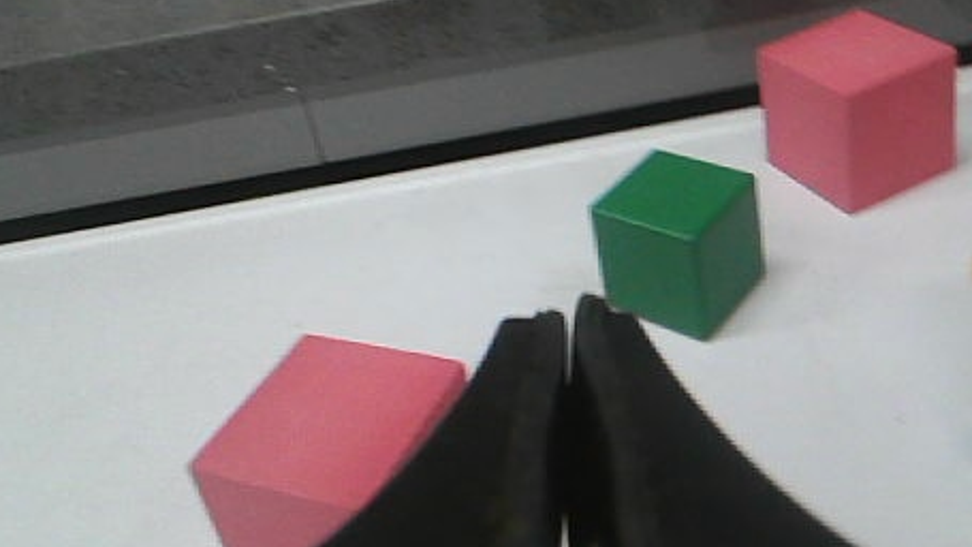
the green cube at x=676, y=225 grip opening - 73 millimeters
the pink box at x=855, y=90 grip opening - 80 millimeters
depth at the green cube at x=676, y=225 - 386 millimeters
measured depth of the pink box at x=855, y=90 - 428 millimeters
